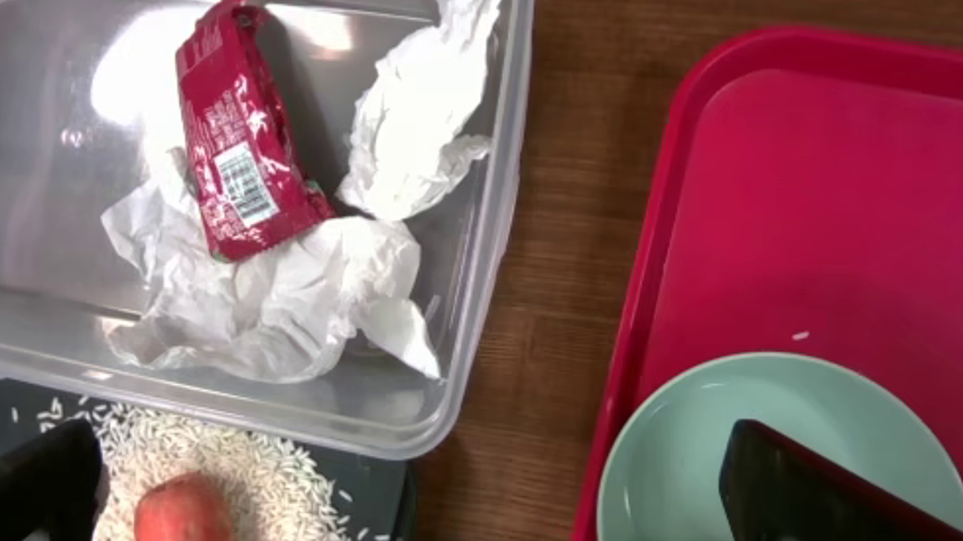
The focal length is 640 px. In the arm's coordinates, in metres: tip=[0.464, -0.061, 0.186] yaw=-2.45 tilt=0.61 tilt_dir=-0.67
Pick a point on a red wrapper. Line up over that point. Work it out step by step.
Red wrapper: pixel (262, 205)
Spot straight below the gripper: (459, 391)
Offset right in the picture ~ -0.086 m
Offset up in the picture ~ 0.066 m
Picture right, in the arm's axes = (cos(yaw), sin(yaw)) = (cos(-2.45), sin(-2.45)) = (-0.770, -0.638)
Picture up, in the arm's axes = (-sin(yaw), cos(yaw)) = (0.638, -0.770)
Move = offset right * picture right + offset up * picture up = -0.086 * (-0.770, -0.638) + 0.066 * (0.638, -0.770) = (0.108, 0.004) m
Target = tip + move = (0.464, -0.061) + (0.108, 0.004) = (0.572, -0.057) m
Length of the move = sqrt(0.108**2 + 0.004**2) = 0.108 m
Lined up to begin with (within 0.02 m)? 0.108 >= 0.02, so no
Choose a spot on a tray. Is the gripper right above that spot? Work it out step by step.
Tray: pixel (843, 244)
Spot straight below the gripper: (459, 391)
Offset right in the picture ~ 0.151 m
Offset up in the picture ~ 0.053 m
Picture right, in the arm's axes = (cos(yaw), sin(yaw)) = (cos(-2.45), sin(-2.45)) = (-0.770, -0.638)
Picture up, in the arm's axes = (-sin(yaw), cos(yaw)) = (0.638, -0.770)
Move = offset right * picture right + offset up * picture up = 0.151 * (-0.770, -0.638) + 0.053 * (0.638, -0.770) = (-0.082, -0.137) m
Target = tip + move = (0.464, -0.061) + (-0.082, -0.137) = (0.382, -0.198) m
Length of the move = sqrt((-0.082)**2 + (-0.137)**2) = 0.160 m
Lined up (within 0.02 m)? 0.160 >= 0.02, so no
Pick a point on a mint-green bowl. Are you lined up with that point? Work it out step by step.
Mint-green bowl: pixel (664, 538)
Spot straight below the gripper: (459, 391)
Offset right in the picture ~ 0.076 m
Offset up in the picture ~ -0.068 m
Picture right, in the arm's axes = (cos(yaw), sin(yaw)) = (cos(-2.45), sin(-2.45)) = (-0.770, -0.638)
Picture up, in the arm's axes = (-sin(yaw), cos(yaw)) = (0.638, -0.770)
Move = offset right * picture right + offset up * picture up = 0.076 * (-0.770, -0.638) + (-0.068) * (0.638, -0.770) = (-0.102, 0.004) m
Target = tip + move = (0.464, -0.061) + (-0.102, 0.004) = (0.362, -0.057) m
Length of the move = sqrt((-0.102)**2 + 0.004**2) = 0.102 m
Lined up (within 0.02 m)? 0.102 >= 0.02, so no
